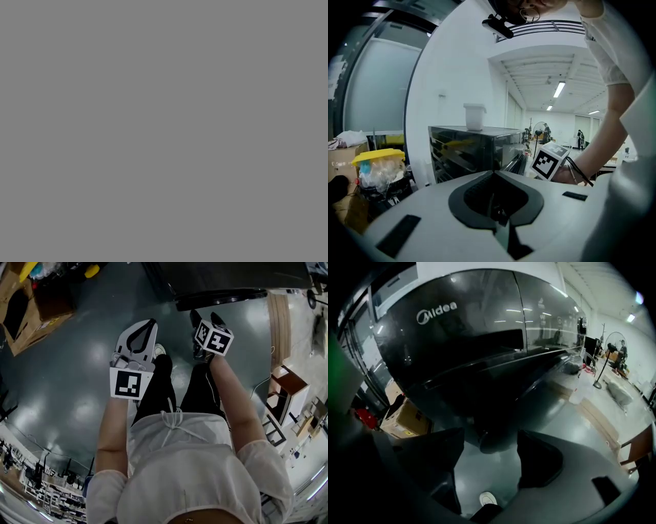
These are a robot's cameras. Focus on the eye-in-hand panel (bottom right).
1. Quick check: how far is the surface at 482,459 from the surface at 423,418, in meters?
0.776 m
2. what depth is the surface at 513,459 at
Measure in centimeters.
51.9 cm
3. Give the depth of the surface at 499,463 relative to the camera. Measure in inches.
20.4 in
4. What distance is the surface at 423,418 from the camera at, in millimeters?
682 mm
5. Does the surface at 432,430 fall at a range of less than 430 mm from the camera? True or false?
false
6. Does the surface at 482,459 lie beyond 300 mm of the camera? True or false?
true
